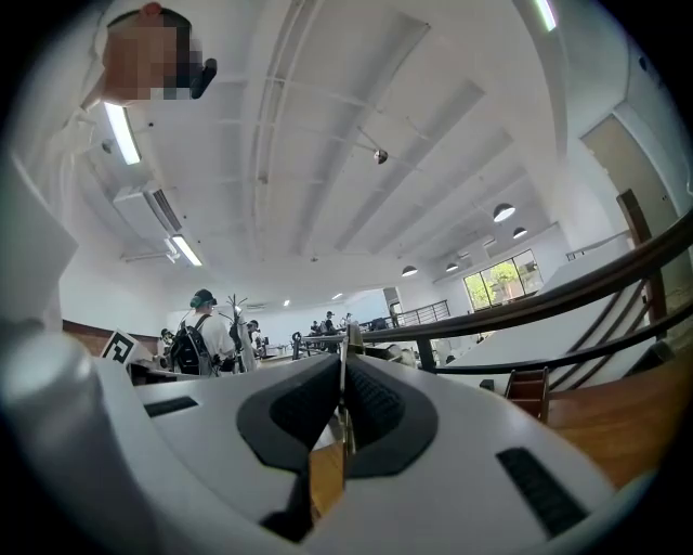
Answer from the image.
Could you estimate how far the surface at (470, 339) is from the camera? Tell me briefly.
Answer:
The distance between the lens and the surface at (470, 339) is 6.5 m.
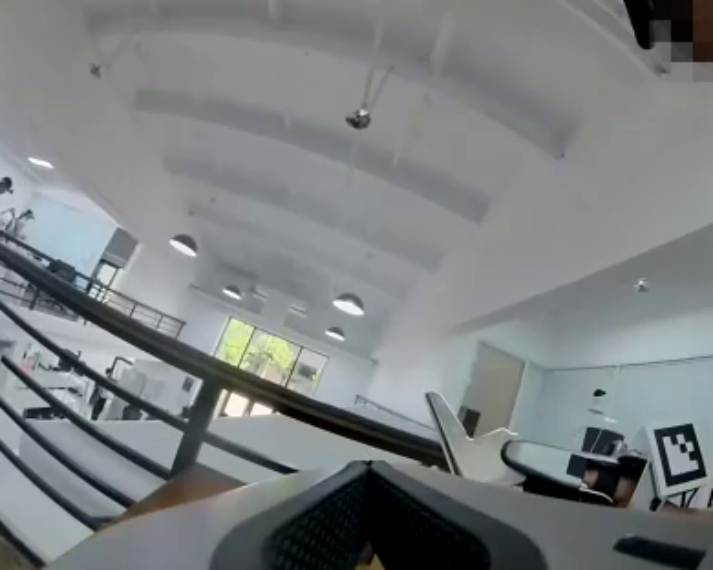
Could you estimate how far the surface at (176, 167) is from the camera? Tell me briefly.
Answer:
The distance between the lens and the surface at (176, 167) is 4.8 m.
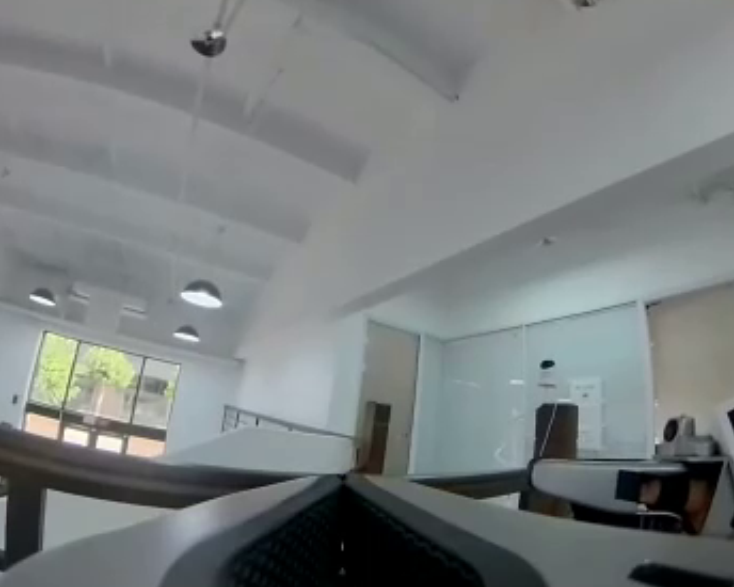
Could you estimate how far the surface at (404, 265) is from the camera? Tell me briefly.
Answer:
The distance between the lens and the surface at (404, 265) is 2.5 m.
